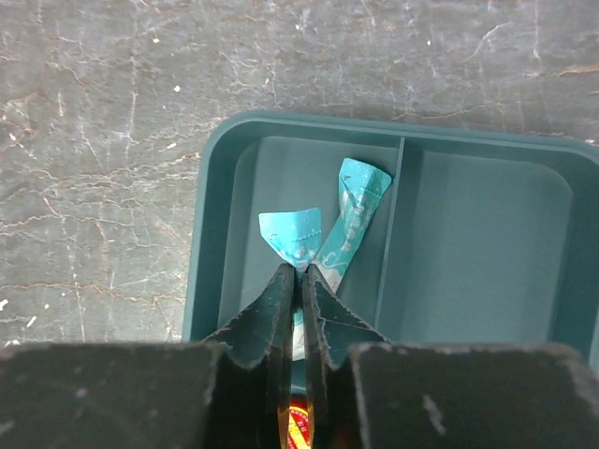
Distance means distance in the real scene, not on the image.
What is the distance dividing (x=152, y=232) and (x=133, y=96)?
0.221 ft

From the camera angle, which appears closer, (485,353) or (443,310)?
(485,353)

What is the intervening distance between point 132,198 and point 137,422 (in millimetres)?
188

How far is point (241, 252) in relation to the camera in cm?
18.8

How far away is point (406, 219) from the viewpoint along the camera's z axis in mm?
175

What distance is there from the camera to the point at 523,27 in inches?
6.45

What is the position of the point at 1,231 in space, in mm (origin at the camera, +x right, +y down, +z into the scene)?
(-161, 4, 218)

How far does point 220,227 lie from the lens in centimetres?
17.8

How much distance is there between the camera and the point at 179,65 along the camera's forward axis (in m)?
0.194

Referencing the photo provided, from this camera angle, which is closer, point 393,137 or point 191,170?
point 393,137

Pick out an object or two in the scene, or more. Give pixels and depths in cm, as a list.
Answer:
- teal sachets [357,214]: 17.0 cm
- teal tray [506,150]: 14.7 cm

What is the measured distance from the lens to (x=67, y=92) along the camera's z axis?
0.206m

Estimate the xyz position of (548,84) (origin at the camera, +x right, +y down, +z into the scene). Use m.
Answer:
(0.102, -0.057, 0.163)

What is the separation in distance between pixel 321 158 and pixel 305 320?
0.102 metres

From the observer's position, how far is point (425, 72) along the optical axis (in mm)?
172

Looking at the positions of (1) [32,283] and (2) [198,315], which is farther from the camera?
(1) [32,283]

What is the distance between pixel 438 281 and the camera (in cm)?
17.4
